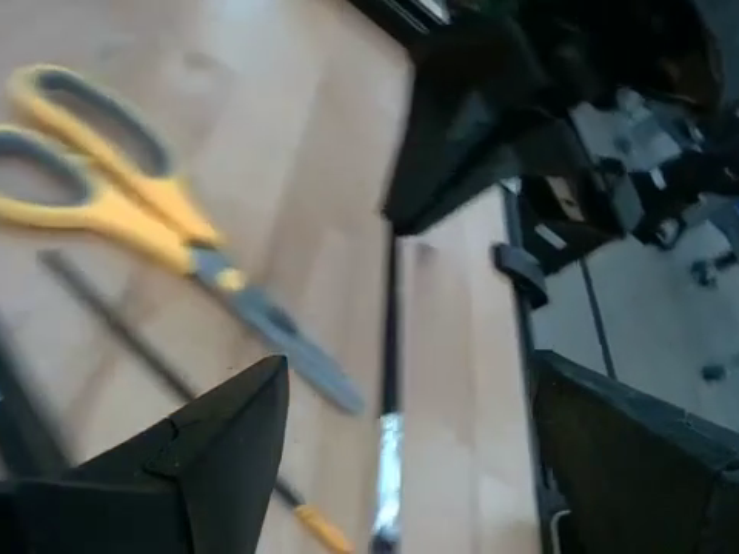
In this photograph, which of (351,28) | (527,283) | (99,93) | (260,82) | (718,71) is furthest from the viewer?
(351,28)

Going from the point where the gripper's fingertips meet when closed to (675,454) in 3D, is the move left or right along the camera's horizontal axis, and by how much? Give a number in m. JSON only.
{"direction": "right", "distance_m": 0.031}

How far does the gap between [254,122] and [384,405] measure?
0.576 feet

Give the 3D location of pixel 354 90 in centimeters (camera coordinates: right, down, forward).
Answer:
(-1.1, -14.2, 38.0)

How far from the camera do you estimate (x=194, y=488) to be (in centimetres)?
6.1

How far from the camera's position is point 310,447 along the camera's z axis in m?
0.205

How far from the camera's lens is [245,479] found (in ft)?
0.257

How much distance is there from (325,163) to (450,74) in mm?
131

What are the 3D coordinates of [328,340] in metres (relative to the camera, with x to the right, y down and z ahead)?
(-0.020, 0.031, 0.240)

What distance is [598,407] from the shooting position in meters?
0.080

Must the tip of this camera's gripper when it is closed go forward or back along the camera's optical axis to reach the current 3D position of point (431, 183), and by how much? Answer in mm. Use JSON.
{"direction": "forward", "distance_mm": 81}

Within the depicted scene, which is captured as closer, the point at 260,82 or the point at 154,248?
the point at 154,248

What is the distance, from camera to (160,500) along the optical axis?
53 millimetres

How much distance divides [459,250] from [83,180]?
0.237m

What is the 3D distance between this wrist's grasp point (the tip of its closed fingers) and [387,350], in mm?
152

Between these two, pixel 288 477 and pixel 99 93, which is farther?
pixel 99 93

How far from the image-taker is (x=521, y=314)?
14.09 inches

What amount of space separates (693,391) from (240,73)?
9.269 ft

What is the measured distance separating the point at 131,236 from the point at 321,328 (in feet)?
0.307

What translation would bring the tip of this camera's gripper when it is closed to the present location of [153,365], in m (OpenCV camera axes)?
(-0.088, 0.013, 0.073)

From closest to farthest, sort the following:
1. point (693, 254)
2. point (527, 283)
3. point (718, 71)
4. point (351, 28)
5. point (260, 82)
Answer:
1. point (718, 71)
2. point (260, 82)
3. point (527, 283)
4. point (351, 28)
5. point (693, 254)

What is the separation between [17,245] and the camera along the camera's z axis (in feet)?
0.572

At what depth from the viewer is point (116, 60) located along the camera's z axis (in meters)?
0.247

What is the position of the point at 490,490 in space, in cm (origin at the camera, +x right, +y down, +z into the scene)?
(6.2, 10.9, 25.5)

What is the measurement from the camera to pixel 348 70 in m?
0.389

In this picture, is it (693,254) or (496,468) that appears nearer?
(496,468)

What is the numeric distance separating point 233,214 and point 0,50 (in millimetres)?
119
